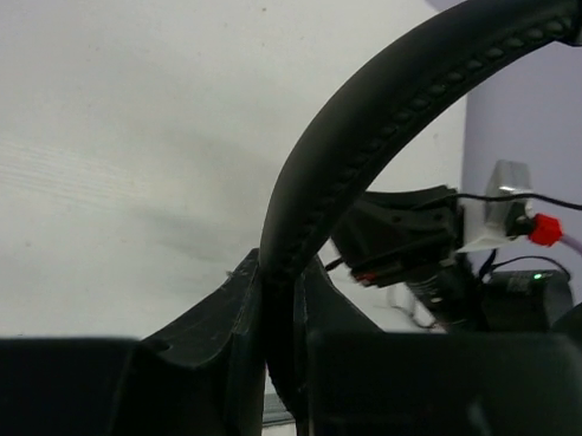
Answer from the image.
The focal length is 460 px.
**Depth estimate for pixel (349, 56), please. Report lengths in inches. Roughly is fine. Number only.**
28

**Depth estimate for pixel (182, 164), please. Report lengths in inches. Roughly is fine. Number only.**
20

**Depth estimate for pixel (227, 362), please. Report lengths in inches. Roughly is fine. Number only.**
3

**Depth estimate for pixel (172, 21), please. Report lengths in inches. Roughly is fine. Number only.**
20

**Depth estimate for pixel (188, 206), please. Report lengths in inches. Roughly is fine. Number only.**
21

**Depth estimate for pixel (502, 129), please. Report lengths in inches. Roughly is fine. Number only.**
36

